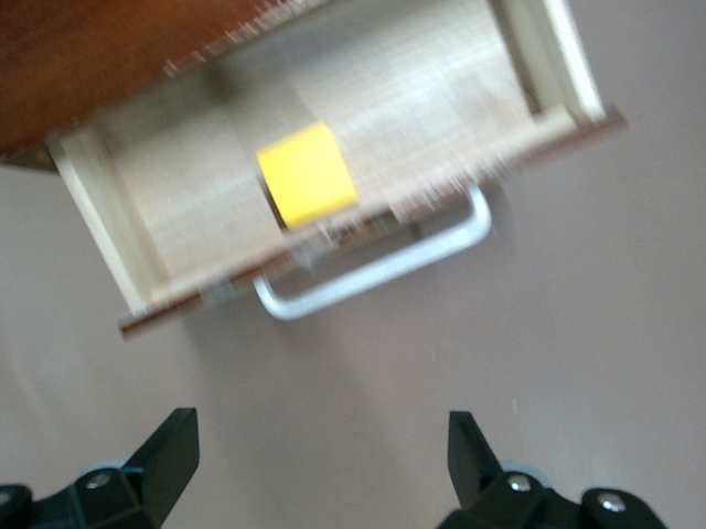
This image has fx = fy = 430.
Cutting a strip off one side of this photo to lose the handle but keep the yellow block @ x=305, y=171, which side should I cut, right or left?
right
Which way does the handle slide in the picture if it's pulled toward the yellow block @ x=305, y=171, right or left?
left
